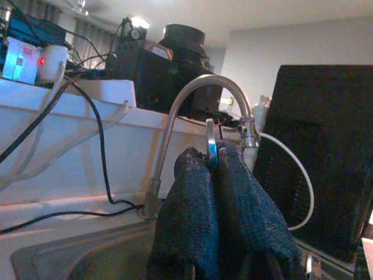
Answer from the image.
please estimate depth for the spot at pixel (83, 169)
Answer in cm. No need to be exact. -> About 46 cm
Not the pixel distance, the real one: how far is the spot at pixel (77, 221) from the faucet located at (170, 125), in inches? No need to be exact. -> About 10 in
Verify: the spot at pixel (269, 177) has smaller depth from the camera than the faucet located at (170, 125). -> No
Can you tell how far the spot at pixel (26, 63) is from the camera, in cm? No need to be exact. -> About 39 cm
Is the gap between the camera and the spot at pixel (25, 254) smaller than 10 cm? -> No
